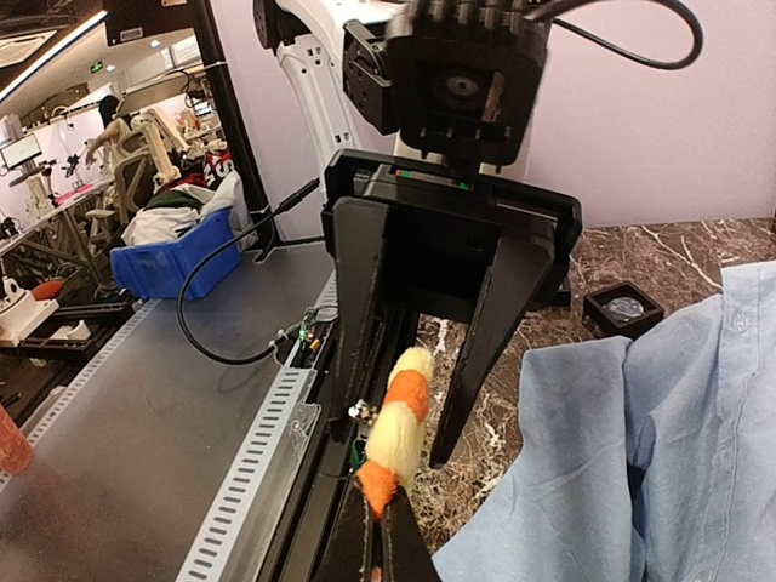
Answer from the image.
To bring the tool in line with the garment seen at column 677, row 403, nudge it right.
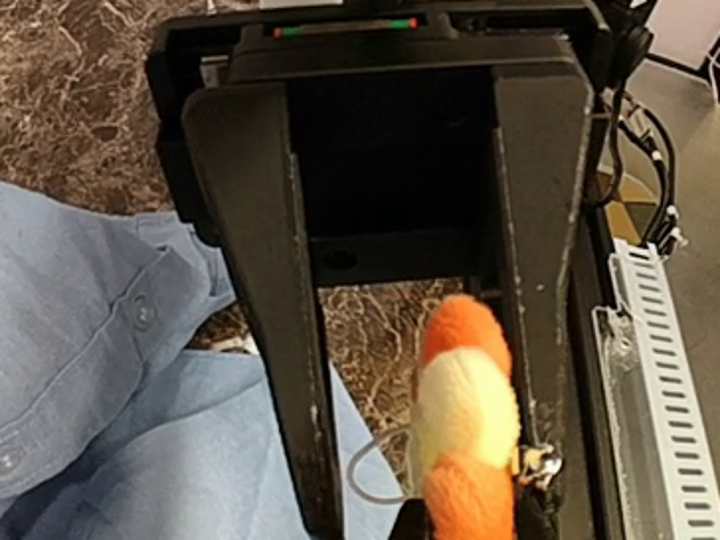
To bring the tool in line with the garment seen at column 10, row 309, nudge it left.
